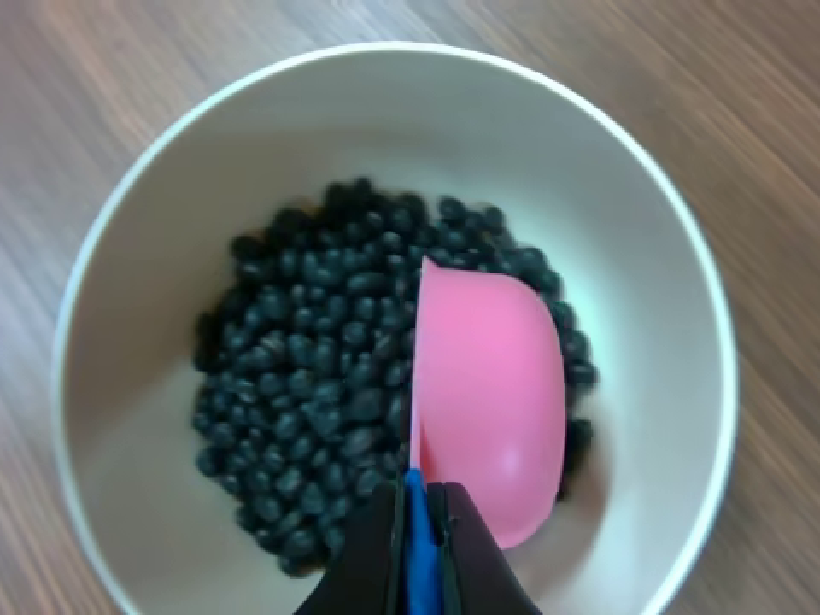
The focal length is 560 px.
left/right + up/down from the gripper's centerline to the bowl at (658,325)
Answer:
62 mm right and 6 mm up, roughly.
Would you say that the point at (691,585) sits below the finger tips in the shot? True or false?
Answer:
True.
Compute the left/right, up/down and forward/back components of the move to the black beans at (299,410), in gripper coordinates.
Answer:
Go 40 mm left, 34 mm down and 77 mm forward.
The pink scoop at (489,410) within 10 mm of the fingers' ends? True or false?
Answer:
false
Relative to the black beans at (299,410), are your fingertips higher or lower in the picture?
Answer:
The fingertips are lower in the picture.
